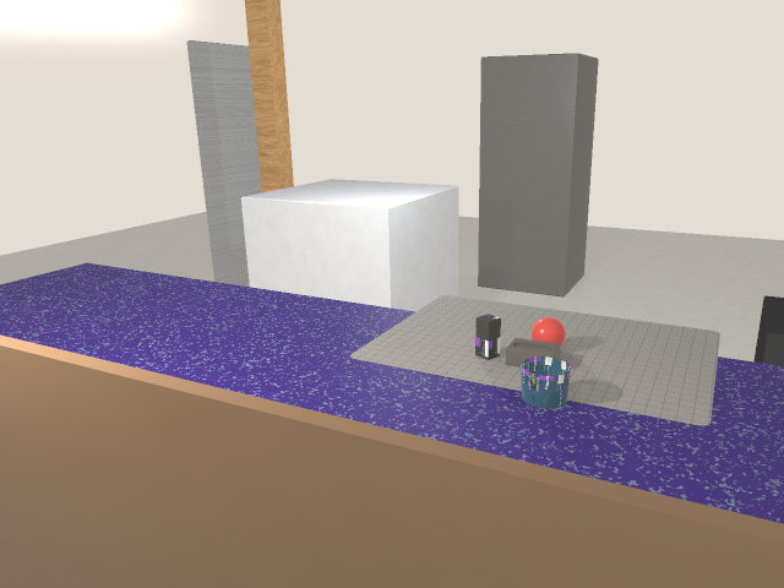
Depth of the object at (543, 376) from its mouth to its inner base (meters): 0.048 metres
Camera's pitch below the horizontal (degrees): 17 degrees
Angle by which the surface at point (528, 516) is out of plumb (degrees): 0 degrees
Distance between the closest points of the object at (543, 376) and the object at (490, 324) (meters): 0.117 metres
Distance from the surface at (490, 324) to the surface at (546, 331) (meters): 0.097 metres
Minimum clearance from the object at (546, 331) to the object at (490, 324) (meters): 0.058 metres
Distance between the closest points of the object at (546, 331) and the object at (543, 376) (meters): 0.120 metres
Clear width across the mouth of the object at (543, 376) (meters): 0.064 metres
